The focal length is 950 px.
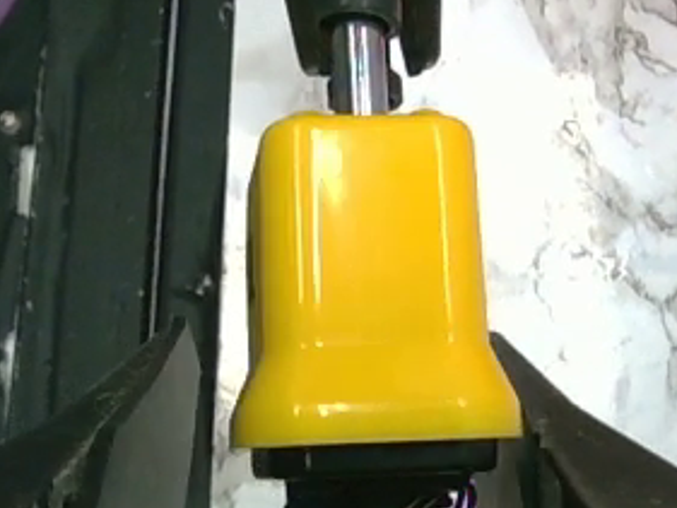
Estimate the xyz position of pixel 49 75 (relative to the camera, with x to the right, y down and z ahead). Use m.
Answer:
(-0.148, -0.091, 0.486)

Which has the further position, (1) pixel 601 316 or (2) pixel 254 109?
(2) pixel 254 109

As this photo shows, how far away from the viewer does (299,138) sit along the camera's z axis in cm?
9.6

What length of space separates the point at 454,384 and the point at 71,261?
39.8 cm

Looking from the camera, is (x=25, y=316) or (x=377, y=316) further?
(x=25, y=316)

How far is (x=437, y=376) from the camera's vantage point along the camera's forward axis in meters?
0.089

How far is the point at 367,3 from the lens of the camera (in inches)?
4.31

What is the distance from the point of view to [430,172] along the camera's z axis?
0.314 ft

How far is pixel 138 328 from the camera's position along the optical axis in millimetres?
451

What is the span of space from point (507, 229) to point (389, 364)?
35.6cm

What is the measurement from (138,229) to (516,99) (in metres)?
0.194

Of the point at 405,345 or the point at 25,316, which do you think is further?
the point at 25,316

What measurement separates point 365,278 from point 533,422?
0.087 feet

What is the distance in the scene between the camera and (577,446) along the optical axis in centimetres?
9.6

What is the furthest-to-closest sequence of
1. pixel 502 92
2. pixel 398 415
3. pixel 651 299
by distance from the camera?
pixel 502 92
pixel 651 299
pixel 398 415

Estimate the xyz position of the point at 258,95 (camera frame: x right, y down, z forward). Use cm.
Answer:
(-3.9, -7.9, 47.0)

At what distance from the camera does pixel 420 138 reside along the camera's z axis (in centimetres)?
9.6

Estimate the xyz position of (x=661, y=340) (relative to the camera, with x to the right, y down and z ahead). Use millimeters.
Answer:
(144, 38, 416)

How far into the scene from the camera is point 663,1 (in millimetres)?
457

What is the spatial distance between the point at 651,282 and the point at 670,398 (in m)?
0.052

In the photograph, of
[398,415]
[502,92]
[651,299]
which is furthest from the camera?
[502,92]

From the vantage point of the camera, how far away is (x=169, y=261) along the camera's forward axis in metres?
0.458

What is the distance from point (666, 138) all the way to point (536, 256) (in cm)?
8.4
